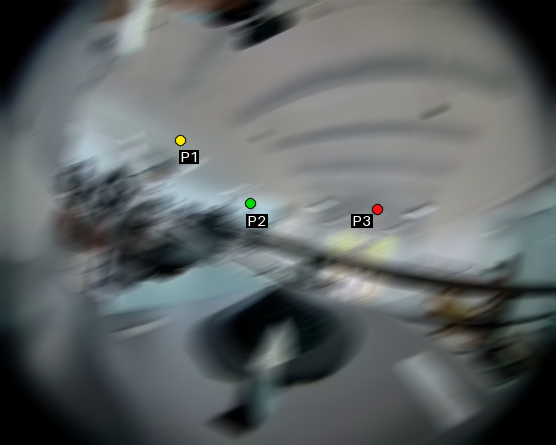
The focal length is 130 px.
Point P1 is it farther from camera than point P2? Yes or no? no
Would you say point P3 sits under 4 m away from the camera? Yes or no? no
